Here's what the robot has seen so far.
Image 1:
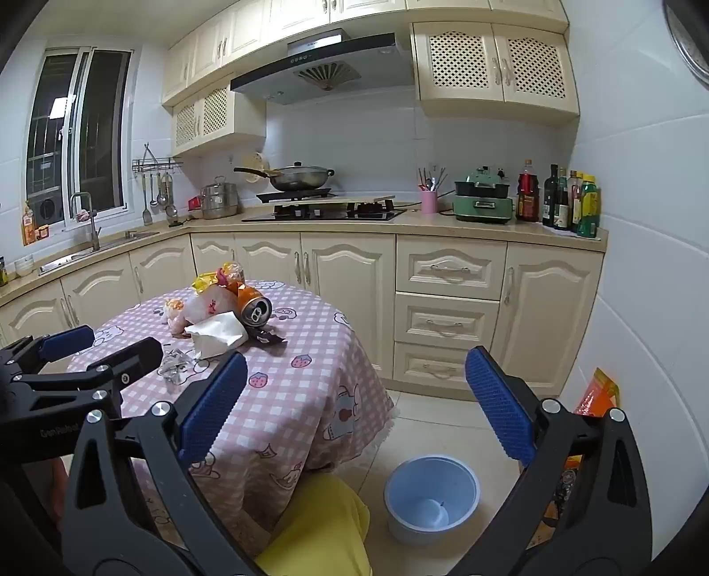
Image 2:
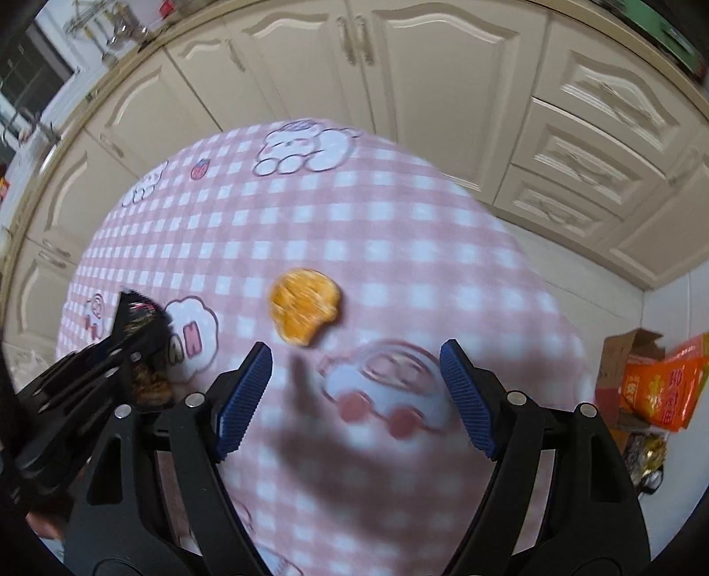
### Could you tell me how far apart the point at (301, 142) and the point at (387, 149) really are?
I'd say 0.066 meters.

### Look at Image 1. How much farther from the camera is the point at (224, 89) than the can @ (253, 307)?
It's 0.915 meters deeper.

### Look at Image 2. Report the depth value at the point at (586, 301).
0.719 meters.

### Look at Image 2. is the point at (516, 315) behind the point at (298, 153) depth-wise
No.

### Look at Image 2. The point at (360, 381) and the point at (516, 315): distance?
About 0.085 meters apart.

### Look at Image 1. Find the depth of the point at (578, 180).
0.761 meters.

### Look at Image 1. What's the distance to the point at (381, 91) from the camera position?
Approximately 1.317 meters.

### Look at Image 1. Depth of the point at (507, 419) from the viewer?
That's 0.074 meters.

